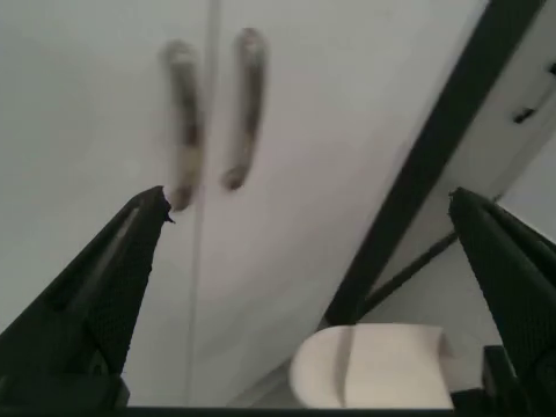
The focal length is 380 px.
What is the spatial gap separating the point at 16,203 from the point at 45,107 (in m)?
0.042

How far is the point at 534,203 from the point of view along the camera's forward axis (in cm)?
123.4

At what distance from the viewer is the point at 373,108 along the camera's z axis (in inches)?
13.39

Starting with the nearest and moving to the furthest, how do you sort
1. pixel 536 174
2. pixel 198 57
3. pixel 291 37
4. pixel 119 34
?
pixel 119 34
pixel 198 57
pixel 291 37
pixel 536 174

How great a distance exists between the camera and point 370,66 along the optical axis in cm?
30.2

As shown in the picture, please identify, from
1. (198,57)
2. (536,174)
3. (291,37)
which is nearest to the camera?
(198,57)

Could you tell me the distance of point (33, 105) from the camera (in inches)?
5.65

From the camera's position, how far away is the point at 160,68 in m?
0.175

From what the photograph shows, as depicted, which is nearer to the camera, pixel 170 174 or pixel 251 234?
pixel 170 174

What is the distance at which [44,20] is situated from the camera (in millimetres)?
136

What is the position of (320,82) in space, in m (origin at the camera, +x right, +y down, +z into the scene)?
(0.029, -0.087, 0.264)

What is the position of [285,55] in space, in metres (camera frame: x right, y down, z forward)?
(0.004, -0.091, 0.227)

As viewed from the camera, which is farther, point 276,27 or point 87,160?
point 276,27

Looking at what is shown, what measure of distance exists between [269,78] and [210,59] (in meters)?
0.045

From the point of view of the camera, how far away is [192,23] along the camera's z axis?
177 millimetres

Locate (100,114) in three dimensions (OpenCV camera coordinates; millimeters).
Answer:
(-77, -41, 164)

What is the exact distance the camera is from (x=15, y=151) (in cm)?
14.6

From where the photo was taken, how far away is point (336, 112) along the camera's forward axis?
0.297 meters

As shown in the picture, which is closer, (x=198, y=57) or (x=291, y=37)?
(x=198, y=57)

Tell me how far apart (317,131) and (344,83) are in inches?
1.58

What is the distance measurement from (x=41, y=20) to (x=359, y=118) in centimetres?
24.8

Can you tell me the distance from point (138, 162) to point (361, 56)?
188 millimetres
